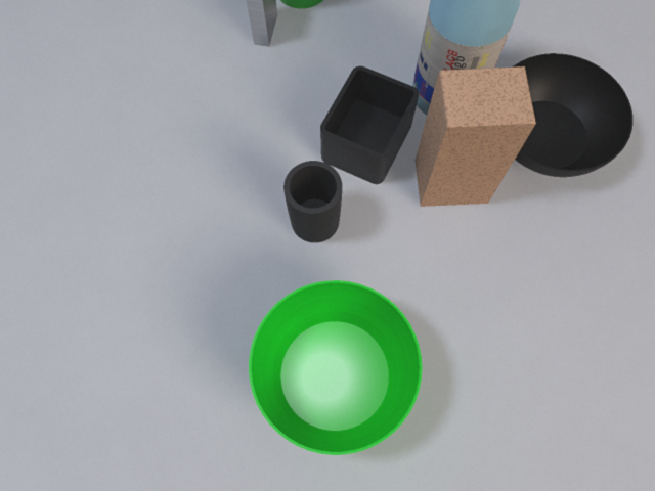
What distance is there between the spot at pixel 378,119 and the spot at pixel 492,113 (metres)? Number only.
0.151
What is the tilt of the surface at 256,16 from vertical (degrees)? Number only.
0
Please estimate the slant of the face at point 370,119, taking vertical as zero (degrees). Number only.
90
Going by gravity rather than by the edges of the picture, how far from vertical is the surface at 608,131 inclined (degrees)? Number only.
35
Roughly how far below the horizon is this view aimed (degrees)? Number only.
69
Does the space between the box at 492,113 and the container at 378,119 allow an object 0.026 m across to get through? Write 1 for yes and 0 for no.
0
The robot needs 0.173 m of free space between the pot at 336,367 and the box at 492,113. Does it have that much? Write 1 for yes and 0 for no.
0
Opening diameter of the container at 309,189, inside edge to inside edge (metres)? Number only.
0.034
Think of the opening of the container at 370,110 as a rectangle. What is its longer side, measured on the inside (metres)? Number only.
0.063
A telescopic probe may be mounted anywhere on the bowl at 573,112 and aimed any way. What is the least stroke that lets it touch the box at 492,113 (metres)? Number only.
0.005
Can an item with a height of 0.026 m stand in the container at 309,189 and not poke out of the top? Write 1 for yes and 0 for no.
1
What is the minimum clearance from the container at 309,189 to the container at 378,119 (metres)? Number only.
0.030
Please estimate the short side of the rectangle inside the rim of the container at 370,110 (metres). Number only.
0.050
